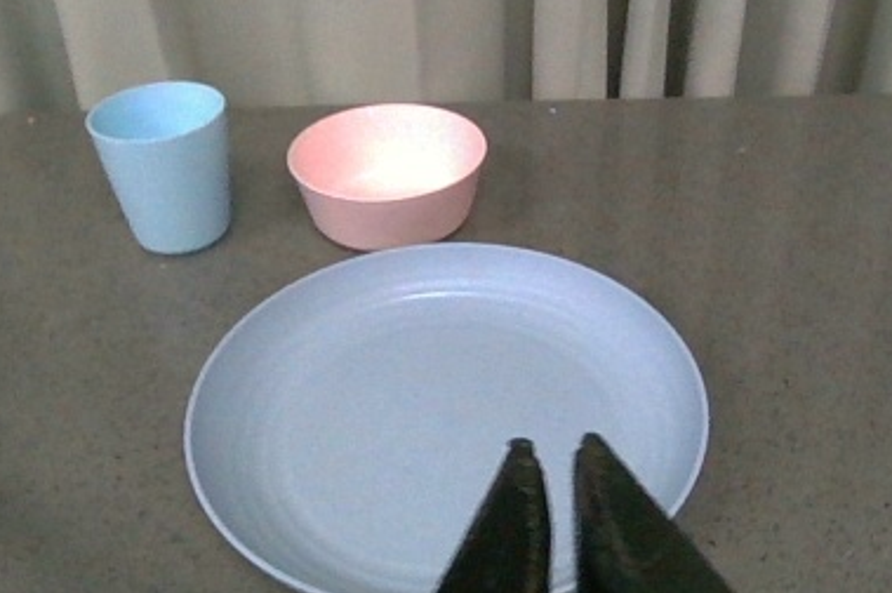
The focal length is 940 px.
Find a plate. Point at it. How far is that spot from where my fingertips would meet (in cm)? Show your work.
Where the fingertips would meet: pixel (551, 461), depth ≈ 10.0 cm
Plate: pixel (354, 415), depth ≈ 43.0 cm
Forward = object depth − fingertip depth = 43.0 − 10.0 = 33.0 cm
Right of the fingertips ≈ -6.5 cm
Down from the fingertips ≈ 5.3 cm
Distance = √(forward² + right² + down²) = √(33.0² + (-6.5)² + 5.3²) = 34.0 cm
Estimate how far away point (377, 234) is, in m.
0.539
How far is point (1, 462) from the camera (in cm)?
41.7
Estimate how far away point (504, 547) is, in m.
0.079
